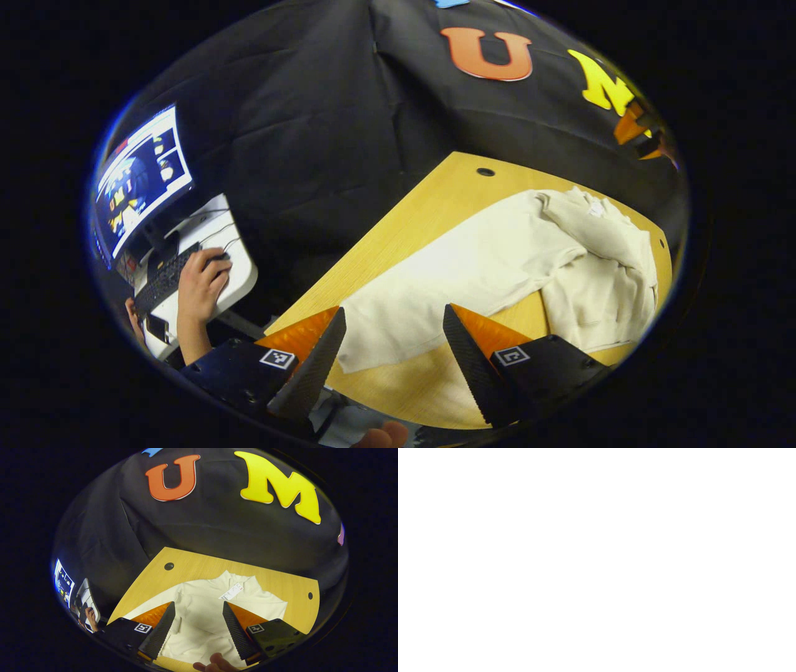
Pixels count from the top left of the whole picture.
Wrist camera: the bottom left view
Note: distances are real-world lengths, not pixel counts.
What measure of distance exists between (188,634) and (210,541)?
0.494 metres

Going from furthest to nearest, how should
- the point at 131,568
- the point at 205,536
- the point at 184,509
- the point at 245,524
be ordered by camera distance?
1. the point at 131,568
2. the point at 205,536
3. the point at 184,509
4. the point at 245,524

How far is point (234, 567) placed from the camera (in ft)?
1.682

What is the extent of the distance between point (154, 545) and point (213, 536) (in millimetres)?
534

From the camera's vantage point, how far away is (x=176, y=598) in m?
0.390

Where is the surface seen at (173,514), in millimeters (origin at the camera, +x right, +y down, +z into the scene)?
(-140, -287, 466)

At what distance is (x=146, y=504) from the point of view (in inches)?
17.69

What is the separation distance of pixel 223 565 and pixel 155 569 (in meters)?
0.392

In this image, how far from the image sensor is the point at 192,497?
35.3 cm

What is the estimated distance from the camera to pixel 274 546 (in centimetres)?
36.5

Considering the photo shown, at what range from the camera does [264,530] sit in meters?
0.336

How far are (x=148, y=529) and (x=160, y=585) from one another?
0.472 metres

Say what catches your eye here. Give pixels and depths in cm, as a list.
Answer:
- cream garment (205,613): 34.0 cm
- wooden counter (192,567): 53.6 cm
- paper tag (230,591): 39.9 cm

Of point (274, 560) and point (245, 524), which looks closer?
point (245, 524)

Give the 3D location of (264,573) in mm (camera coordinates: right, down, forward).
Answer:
(351, 65, 460)

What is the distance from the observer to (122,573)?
723 millimetres

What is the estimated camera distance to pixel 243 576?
1.480 feet

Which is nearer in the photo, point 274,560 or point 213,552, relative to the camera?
point 274,560
